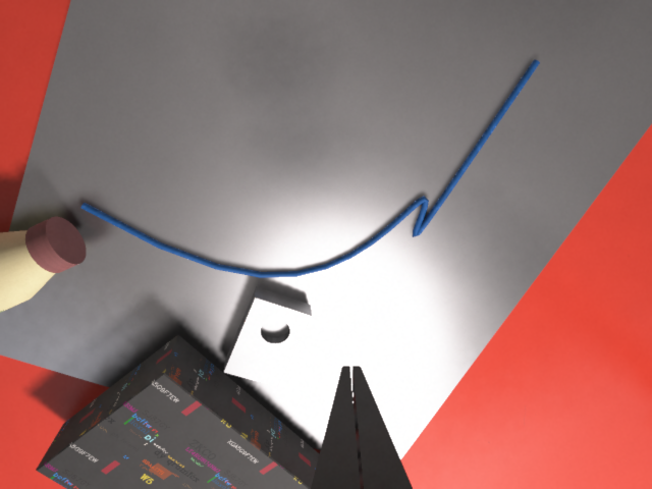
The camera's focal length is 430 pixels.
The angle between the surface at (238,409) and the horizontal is 90 deg.
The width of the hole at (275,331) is 20 millimetres.
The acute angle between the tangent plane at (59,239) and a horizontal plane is 90 deg.
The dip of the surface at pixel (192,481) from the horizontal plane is 0 deg.
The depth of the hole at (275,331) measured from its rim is 8 millimetres.
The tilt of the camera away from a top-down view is 24 deg.
